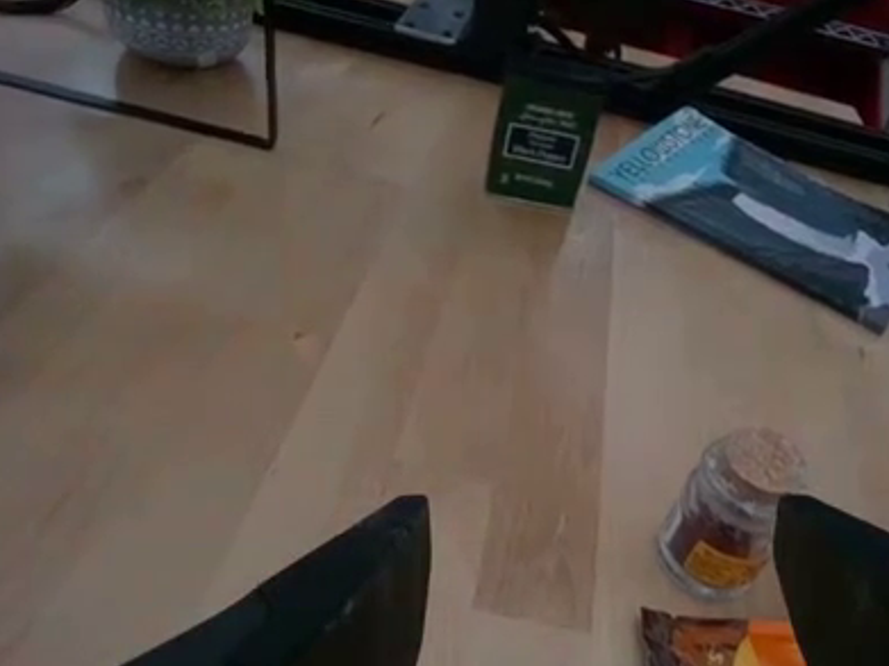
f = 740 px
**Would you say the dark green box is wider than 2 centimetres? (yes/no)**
Yes.

